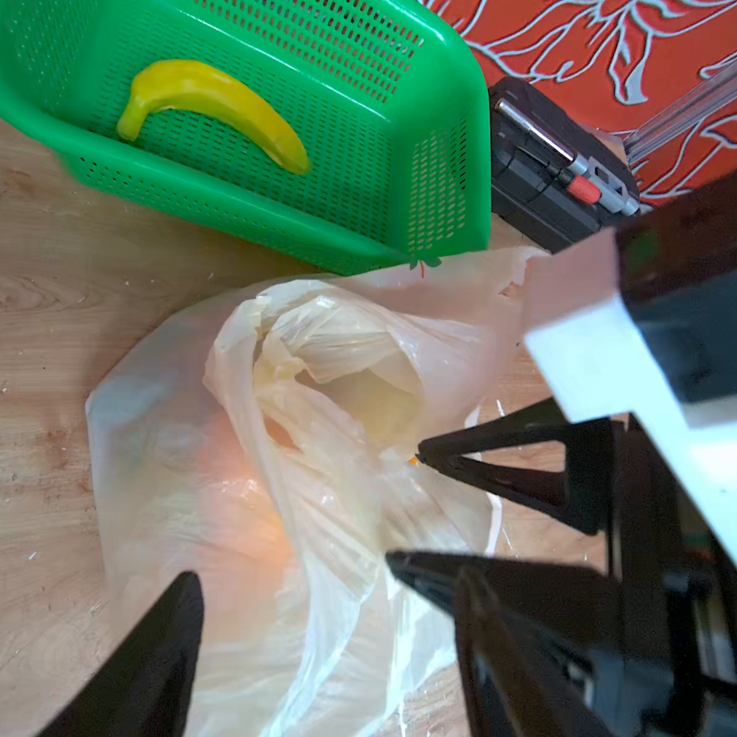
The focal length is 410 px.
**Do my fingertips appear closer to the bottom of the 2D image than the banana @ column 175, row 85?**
Yes

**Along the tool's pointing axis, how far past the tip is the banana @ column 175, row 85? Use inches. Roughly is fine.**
13 in

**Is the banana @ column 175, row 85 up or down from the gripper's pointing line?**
Up

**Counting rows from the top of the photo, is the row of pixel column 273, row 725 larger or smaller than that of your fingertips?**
Larger

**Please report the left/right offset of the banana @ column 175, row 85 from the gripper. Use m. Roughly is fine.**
Left by 0.12 m

